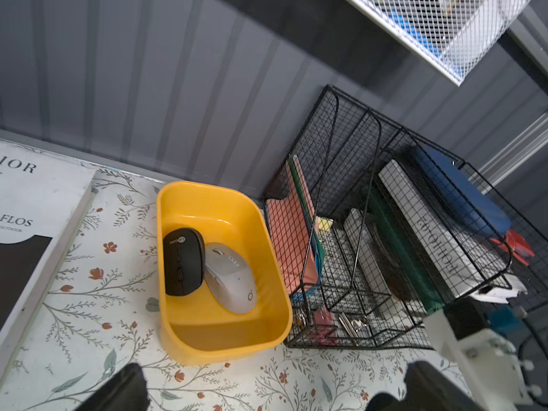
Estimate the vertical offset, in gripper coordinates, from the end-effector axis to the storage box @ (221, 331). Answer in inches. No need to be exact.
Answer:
Shift 8 in down.
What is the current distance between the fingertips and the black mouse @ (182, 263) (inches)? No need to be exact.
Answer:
The gap is 11 in.
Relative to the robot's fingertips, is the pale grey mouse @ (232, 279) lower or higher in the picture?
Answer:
In the picture, the pale grey mouse @ (232, 279) appears higher than the robot's fingertips.
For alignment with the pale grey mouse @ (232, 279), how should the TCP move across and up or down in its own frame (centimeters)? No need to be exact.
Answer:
Go 5 cm left and 15 cm down.
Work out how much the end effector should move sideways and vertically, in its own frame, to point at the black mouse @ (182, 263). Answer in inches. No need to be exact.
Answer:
The gripper should go 5 in left and 4 in down.
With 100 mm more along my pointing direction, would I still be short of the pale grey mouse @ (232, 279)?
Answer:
Yes
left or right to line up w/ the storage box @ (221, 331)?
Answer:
Confirmed: left.
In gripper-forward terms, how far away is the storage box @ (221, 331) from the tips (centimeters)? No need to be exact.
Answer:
About 19 cm along the axis.
